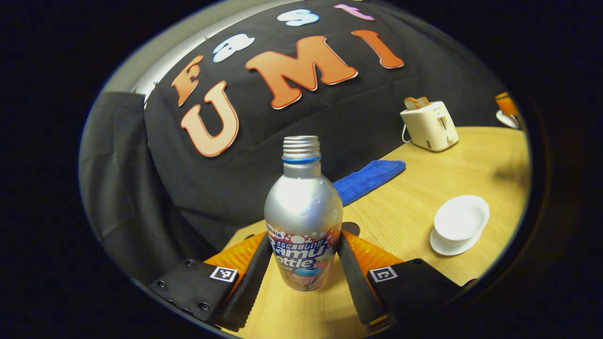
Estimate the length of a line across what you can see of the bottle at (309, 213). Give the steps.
Actual size ≈ 5.4 cm
Endpoints: (264, 213), (342, 213)
Size in the image = 342 - 264 = 78 px
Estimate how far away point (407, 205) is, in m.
0.24
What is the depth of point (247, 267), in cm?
7.6
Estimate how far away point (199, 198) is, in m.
0.56
